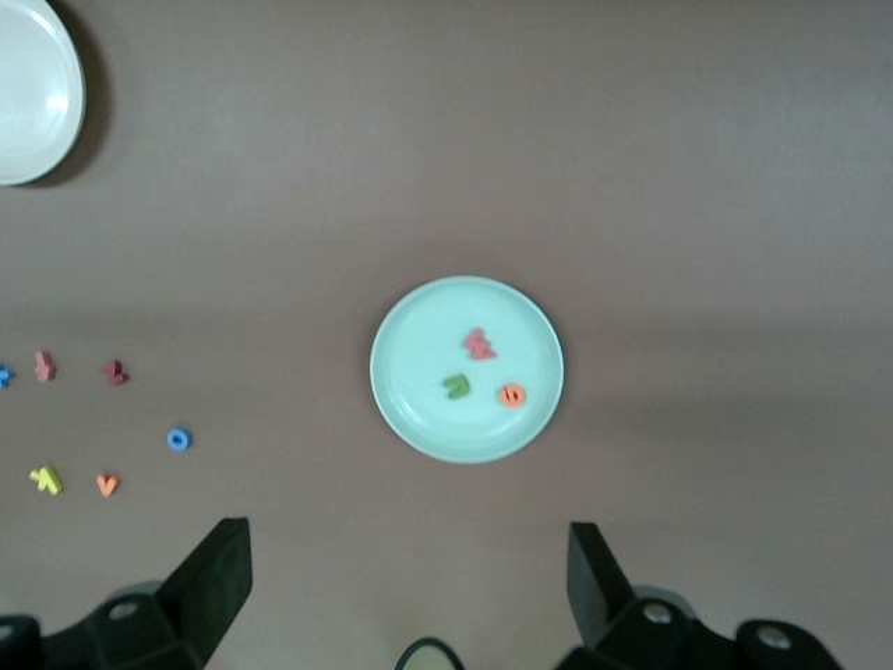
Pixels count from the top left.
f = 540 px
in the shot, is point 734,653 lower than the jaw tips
Yes.
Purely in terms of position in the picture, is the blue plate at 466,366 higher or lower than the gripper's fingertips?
Higher.
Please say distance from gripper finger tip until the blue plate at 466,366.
Around 41.3 cm.
